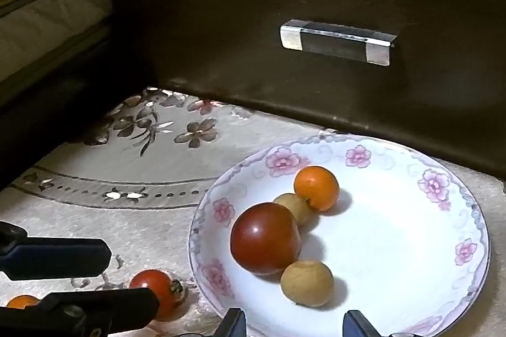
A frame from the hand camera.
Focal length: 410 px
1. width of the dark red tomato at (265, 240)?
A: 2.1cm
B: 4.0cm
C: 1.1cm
B
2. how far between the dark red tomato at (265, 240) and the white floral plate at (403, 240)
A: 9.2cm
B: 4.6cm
A
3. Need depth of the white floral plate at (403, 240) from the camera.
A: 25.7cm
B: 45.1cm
A
